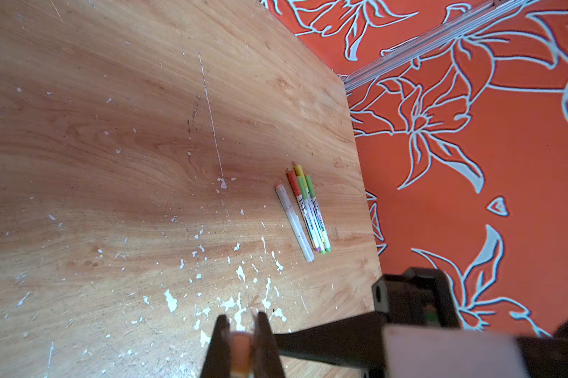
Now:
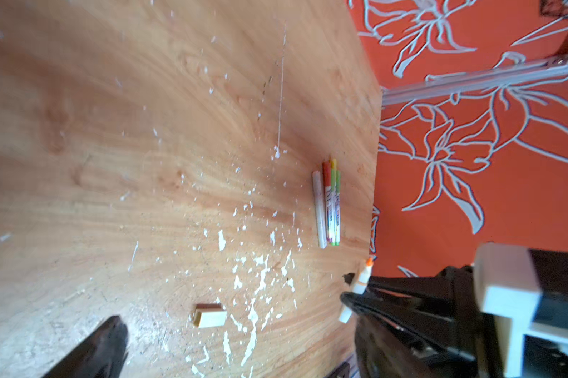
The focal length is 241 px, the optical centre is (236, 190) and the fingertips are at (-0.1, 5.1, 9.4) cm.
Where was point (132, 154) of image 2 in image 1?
[24, 251]
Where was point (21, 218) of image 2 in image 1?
out of view
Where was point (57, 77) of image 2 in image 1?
out of view
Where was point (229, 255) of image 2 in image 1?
[186, 313]
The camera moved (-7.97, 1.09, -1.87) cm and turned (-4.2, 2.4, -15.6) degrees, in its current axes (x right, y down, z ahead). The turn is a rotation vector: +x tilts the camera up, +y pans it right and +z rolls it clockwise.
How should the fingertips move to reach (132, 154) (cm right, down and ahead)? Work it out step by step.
Same point in image 1: (24, 251)
Lens distortion: small
With the camera's turn undone = (24, 251) rotated by (4.2, -2.4, 15.6) degrees = (0, 173)
Shift in x = 0 - 132 = -132 px
Pixels from centre = 0 - 236 = -236 px
Depth = (focal length * move right - pixels from centre * move ahead) / shift = (241 * (-7.97) - (-236) * (-1.87)) / (-132) = (-1920.77 - 441.32) / (-132) = -2362.09 / (-132) = 17.9 cm
Right of the camera ≈ -7.8 cm
Down from the camera ≈ -2.5 cm
Offset = (right, down, depth) - fingertips = (-7.8, -2.5, 17.9) - (-0.1, 5.1, 9.4) = (-7.7, -7.6, 8.5) cm
Between the fingers? no
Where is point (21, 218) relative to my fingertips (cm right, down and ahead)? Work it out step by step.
Same point in image 1: out of view, so can't triangulate
Depth by eye ≈ 13.5 cm
Right of the camera = (x - centre x) * depth / focal length = (21 - 236) * 13.5 / 241 = -12.0 cm
Down from the camera = (y - centre y) * depth / focal length = (218 - 190) * 13.5 / 241 = 1.6 cm
Offset = (right, down, depth) - fingertips = (-12.0, 1.6, 13.5) - (-0.1, 5.1, 9.4) = (-11.9, -3.5, 4.1) cm
Between the fingers? no
